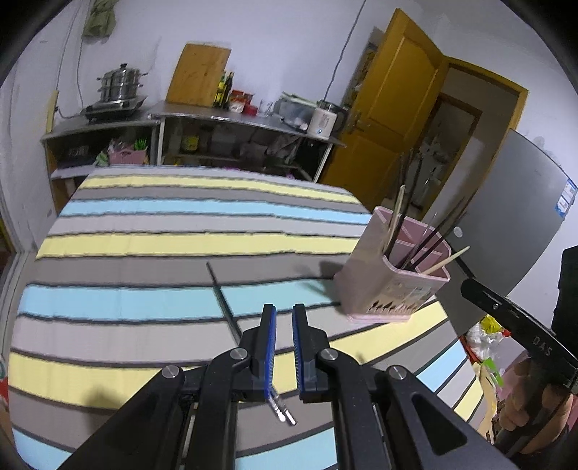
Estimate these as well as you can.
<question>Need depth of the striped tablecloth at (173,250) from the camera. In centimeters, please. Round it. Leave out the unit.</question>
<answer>30</answer>
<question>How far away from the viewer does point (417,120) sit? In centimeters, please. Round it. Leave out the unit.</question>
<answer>142</answer>
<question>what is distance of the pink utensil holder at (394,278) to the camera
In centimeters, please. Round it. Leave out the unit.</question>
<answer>25</answer>
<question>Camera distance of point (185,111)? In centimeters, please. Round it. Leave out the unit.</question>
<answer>92</answer>
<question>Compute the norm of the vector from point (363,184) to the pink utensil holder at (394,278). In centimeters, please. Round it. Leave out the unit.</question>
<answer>173</answer>
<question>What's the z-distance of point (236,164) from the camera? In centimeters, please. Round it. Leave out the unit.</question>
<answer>141</answer>
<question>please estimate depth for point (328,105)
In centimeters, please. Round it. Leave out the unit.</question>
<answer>109</answer>
